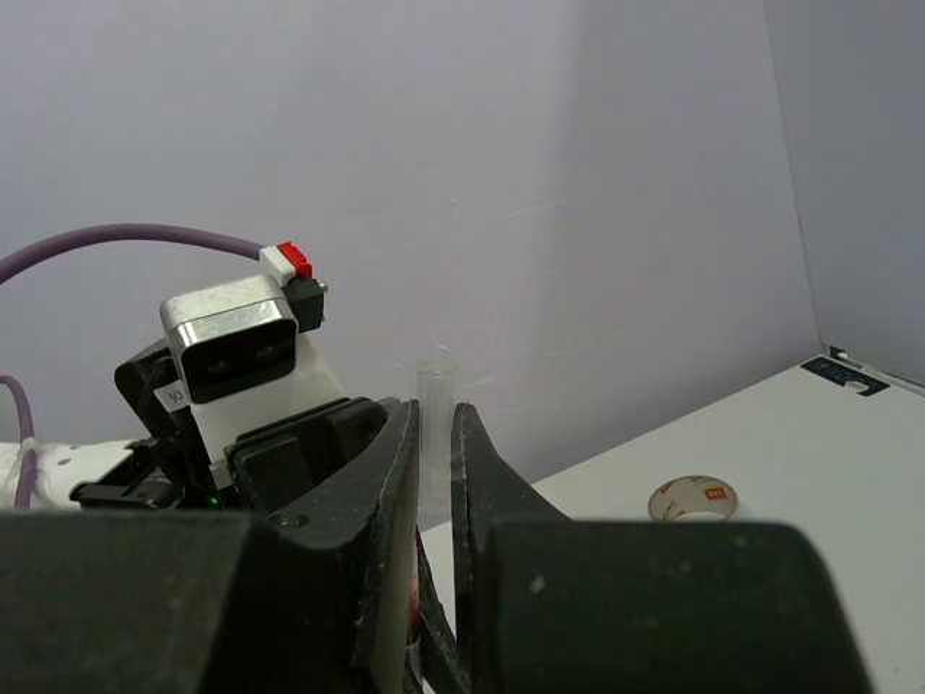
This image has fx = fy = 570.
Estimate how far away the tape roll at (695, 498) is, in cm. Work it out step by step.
Actual size ≈ 8.2 cm
Edge pixels: (649, 499), (736, 497)
Size in the image = sqrt((736 - 649)^2 + (499 - 497)^2) = 87 px
Depth = focal length * actual size / size in the image = 570 * 8.2 / 87 = 53.7 cm
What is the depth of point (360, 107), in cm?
61.5
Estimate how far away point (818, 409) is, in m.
0.662
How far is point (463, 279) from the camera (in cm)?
69.2
